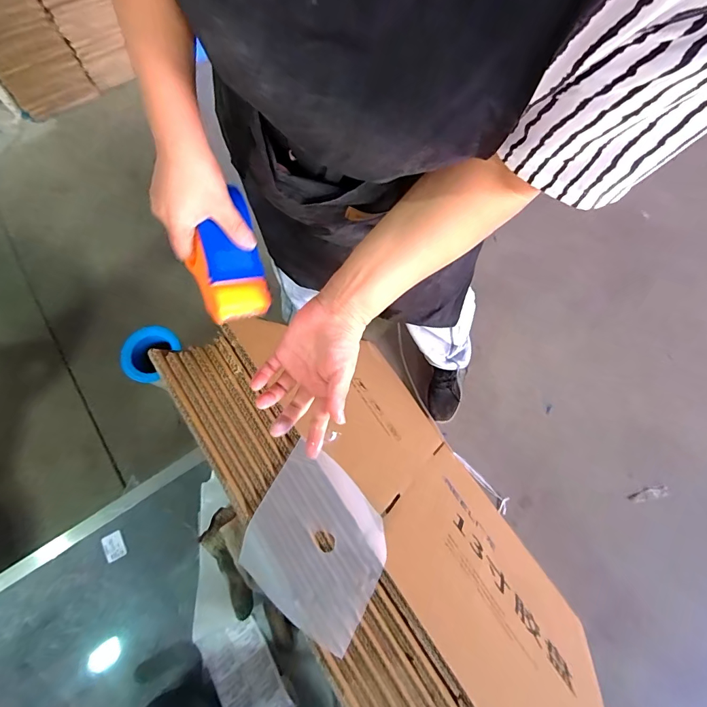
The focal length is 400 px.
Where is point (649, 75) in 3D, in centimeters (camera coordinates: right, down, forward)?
(13.9, -13.1, 18.9)

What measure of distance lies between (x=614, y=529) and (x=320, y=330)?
112.8 cm

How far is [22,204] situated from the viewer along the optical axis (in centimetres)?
124.5

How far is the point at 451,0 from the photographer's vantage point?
180mm

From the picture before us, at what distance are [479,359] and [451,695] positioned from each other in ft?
3.082

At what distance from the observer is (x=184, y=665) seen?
584mm

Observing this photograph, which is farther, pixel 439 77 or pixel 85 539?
pixel 85 539

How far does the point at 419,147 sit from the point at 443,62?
6.1cm

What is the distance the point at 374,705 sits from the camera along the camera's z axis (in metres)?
0.425

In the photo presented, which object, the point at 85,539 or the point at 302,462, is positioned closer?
the point at 302,462

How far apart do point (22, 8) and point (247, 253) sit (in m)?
1.388

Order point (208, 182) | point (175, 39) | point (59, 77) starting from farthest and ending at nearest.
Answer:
1. point (59, 77)
2. point (208, 182)
3. point (175, 39)

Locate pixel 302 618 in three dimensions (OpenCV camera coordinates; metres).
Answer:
(-0.056, 0.291, 0.442)

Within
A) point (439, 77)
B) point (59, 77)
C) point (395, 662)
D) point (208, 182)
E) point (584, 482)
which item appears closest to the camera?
point (439, 77)

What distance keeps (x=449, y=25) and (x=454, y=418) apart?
1077 millimetres

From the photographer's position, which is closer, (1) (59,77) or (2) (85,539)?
(2) (85,539)

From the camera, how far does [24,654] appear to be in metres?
0.583

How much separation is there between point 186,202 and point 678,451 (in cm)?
140.9

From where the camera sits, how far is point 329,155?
31.0 centimetres

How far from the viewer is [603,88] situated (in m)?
0.209

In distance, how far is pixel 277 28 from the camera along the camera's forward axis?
9.07 inches

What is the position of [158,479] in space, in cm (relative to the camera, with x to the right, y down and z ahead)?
(-32.3, 20.8, 66.4)

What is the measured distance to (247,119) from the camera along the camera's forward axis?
421 mm
